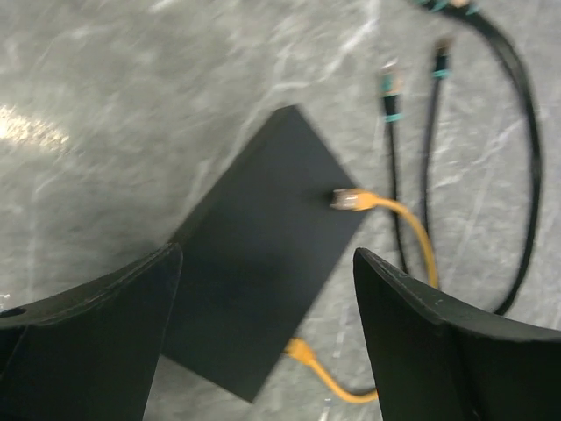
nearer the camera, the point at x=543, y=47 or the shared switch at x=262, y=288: The shared switch at x=262, y=288.
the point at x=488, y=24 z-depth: 15 inches.
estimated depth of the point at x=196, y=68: 8 inches.
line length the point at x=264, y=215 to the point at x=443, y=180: 9 inches.
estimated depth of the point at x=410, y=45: 12 inches.
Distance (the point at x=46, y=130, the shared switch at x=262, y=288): 5 inches.
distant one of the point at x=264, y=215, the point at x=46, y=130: The point at x=264, y=215.
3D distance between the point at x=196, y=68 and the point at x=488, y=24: 14 inches.
